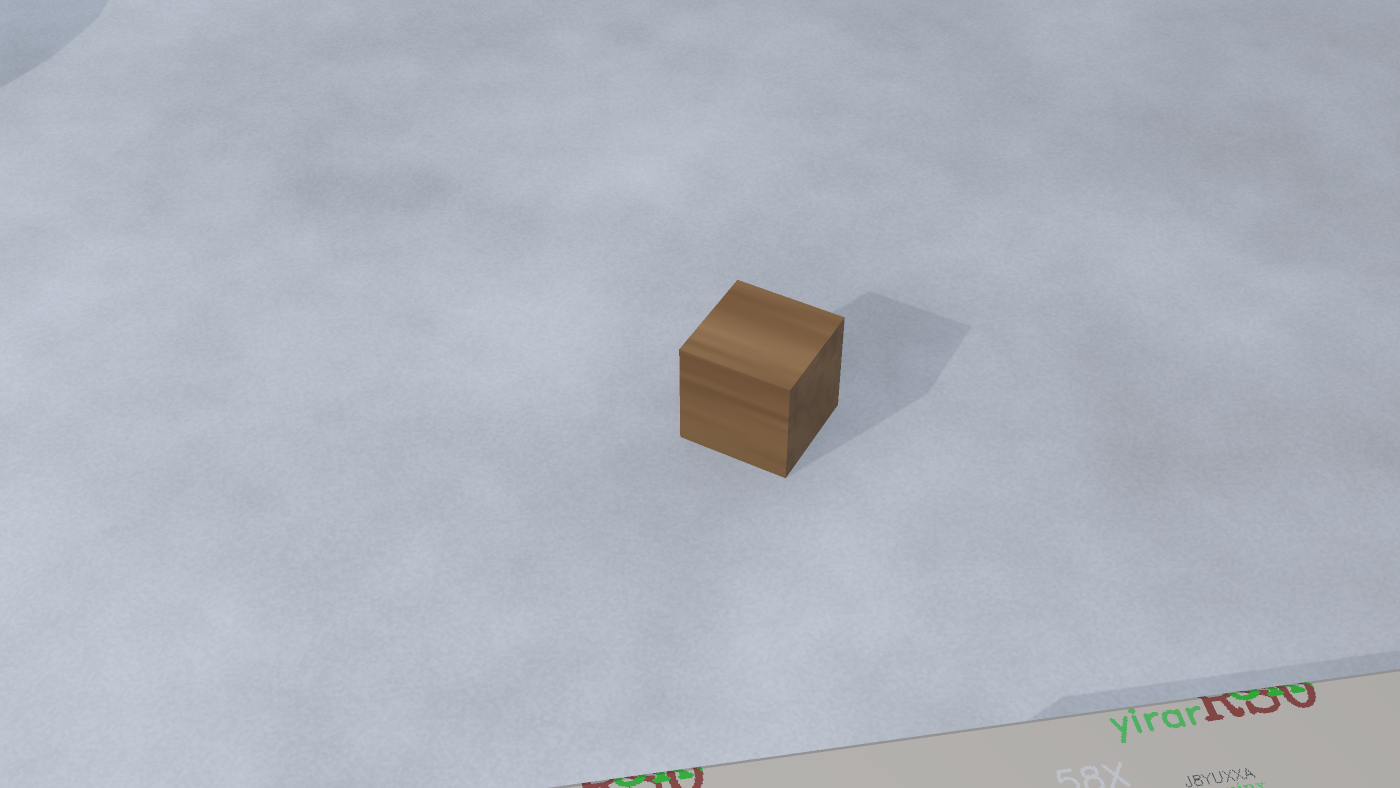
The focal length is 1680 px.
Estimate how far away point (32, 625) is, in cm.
28.2
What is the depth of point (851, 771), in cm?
15.6
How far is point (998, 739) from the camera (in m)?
0.159
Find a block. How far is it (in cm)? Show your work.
Location: (760, 377)
Edges: (727, 455), (789, 298)
Size in the image = sqrt((789 - 727)^2 + (455 - 298)^2) = 169 px
Physical size ≈ 3.1 cm
Depth = focal length * physical size / size in the image = 1680 * 3.1 / 169 = 30.8 cm
